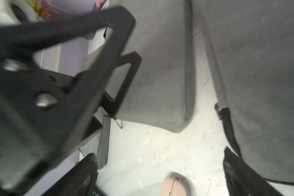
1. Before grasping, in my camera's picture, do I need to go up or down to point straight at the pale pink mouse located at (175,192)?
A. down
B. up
A. down
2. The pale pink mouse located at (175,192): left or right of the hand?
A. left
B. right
B. right
